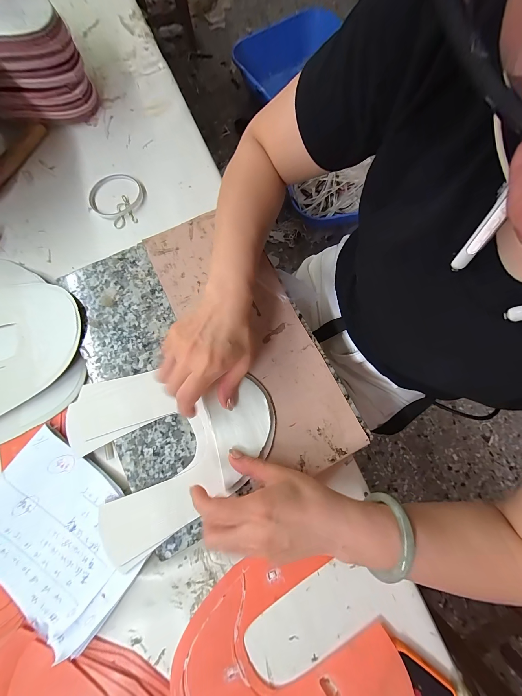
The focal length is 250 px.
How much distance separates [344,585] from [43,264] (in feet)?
1.940

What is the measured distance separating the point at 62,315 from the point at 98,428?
0.157 metres

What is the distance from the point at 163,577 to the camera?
0.281 meters

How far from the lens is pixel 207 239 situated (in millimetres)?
353

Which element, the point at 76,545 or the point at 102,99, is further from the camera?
the point at 102,99

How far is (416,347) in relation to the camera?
0.247 m

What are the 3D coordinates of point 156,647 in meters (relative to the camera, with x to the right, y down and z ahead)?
(-0.116, 0.332, 0.274)

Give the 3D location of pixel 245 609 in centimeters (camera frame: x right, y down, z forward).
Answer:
(-1.7, 29.5, 27.9)

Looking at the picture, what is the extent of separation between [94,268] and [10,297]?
0.410 feet

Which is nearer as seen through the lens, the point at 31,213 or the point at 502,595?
the point at 502,595

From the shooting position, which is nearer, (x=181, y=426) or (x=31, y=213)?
(x=181, y=426)

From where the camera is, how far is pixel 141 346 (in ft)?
1.050

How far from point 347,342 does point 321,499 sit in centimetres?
23.5

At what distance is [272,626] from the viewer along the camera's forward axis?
27.7 centimetres

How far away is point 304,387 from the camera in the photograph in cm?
30.8

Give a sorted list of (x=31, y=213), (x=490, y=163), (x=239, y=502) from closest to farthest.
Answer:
1. (x=490, y=163)
2. (x=239, y=502)
3. (x=31, y=213)

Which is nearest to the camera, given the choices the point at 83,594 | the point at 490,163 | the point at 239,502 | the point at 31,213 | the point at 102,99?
the point at 490,163

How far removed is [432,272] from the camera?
8.93 inches

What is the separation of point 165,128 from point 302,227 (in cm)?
82.2

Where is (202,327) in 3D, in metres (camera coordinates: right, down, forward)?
(-0.058, -0.021, 0.247)

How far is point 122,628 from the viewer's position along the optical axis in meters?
0.276

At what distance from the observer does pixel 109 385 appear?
0.305 meters

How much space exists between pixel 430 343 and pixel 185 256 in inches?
12.52
